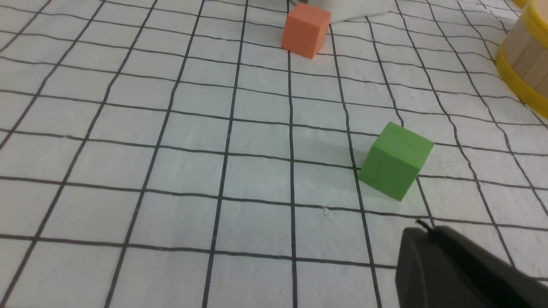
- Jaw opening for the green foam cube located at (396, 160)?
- 3.5 centimeters
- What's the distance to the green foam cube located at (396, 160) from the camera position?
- 25.6 centimeters
